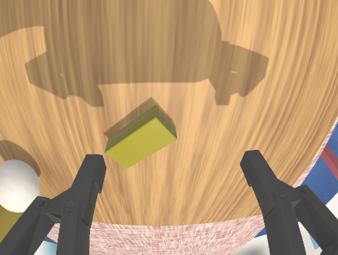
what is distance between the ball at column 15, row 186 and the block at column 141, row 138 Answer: 12 centimetres.
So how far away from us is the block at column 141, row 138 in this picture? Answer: 11 centimetres.
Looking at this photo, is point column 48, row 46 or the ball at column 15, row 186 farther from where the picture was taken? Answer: The ball at column 15, row 186.
